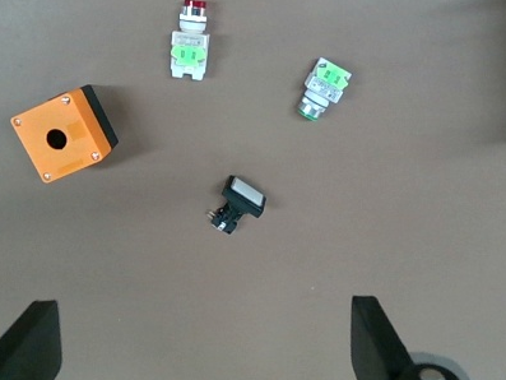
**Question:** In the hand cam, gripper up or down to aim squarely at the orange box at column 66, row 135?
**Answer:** up

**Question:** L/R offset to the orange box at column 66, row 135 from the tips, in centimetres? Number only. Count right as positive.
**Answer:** -16.6

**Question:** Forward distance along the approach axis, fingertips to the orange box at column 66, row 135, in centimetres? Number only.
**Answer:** 34.1

